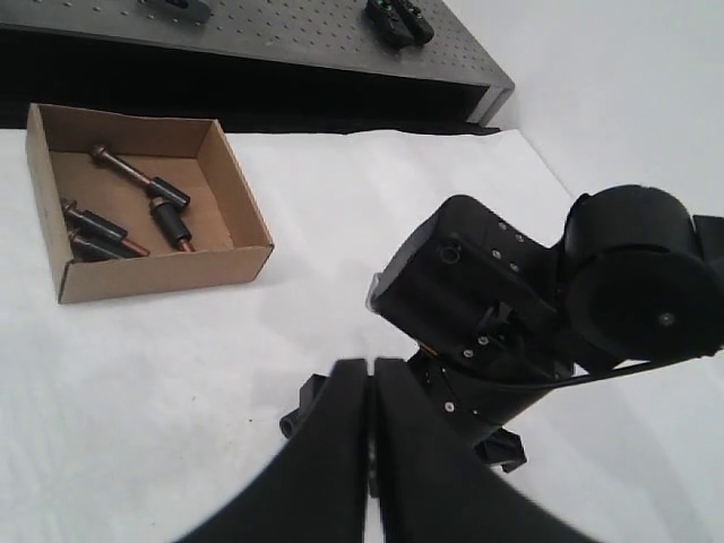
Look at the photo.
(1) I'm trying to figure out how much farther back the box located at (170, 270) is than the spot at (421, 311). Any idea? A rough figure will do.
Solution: ~14 centimetres.
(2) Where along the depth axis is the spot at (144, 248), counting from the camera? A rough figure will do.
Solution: ~44 centimetres.
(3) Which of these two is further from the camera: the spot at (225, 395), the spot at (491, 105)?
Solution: The spot at (491, 105).
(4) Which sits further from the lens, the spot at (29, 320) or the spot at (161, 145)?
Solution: The spot at (161, 145).
